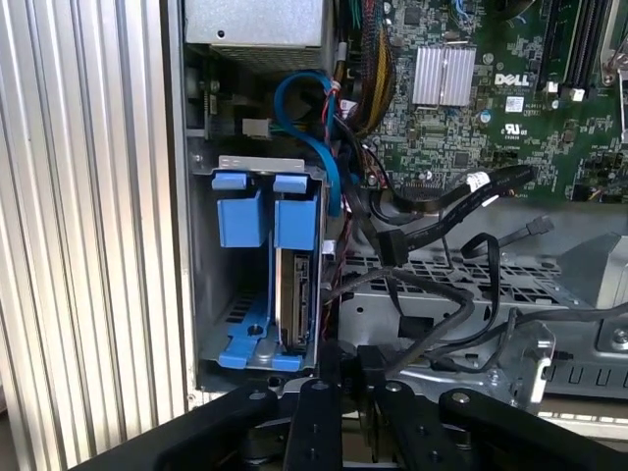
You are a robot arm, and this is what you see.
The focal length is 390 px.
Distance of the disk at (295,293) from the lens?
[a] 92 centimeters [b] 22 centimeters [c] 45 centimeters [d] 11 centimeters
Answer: [b]
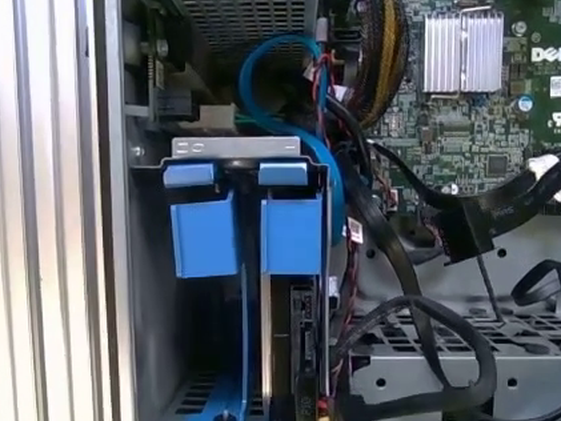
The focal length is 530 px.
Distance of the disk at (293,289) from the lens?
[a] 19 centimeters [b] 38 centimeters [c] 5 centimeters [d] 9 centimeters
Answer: [a]
